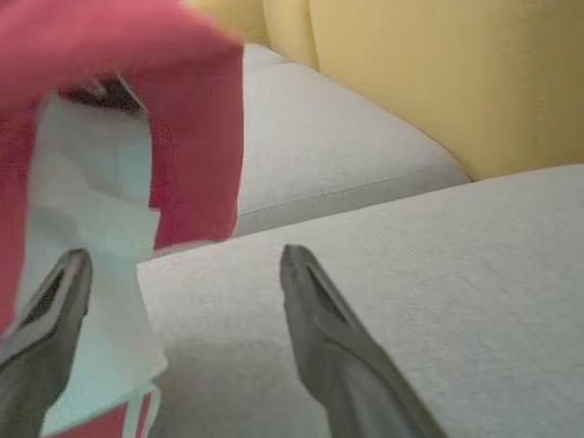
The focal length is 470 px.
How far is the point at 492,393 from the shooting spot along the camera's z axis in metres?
0.24

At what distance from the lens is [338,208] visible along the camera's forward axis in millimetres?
598

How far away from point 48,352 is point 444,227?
0.36 meters

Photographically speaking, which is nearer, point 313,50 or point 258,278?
point 258,278

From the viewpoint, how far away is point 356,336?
3.33 inches

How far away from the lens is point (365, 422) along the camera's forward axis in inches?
2.79

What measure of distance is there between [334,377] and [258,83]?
1.20 metres

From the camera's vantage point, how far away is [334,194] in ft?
1.97

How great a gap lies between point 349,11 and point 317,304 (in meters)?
1.10

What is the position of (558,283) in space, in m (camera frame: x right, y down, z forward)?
(0.150, 0.038, 0.308)

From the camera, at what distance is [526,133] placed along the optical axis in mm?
589

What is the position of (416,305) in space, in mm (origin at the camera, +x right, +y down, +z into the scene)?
(72, 52, 304)

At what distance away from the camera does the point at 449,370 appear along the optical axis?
0.837 ft

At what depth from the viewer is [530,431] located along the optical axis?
22.1 cm

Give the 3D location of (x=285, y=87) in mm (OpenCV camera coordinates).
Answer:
(-18, -302, 1110)

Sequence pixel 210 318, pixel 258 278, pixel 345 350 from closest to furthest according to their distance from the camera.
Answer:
1. pixel 345 350
2. pixel 210 318
3. pixel 258 278

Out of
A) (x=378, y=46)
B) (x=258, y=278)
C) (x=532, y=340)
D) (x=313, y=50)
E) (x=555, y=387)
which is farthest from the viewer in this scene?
(x=313, y=50)

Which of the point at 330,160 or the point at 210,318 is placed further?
the point at 330,160

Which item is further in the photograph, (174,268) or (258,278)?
(174,268)

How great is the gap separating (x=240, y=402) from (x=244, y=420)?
0.01 m

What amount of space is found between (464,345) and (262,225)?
349 mm

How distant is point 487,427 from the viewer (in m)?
0.22

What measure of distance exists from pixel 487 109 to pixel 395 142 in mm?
111
